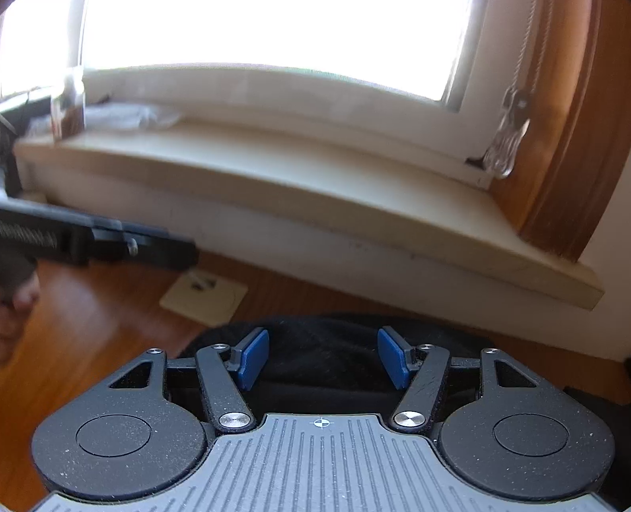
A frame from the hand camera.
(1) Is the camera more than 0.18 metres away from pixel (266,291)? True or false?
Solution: true
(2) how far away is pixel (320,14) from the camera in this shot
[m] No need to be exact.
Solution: Looks like 0.27 metres.
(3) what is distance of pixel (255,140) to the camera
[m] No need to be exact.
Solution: 0.29 metres, roughly.
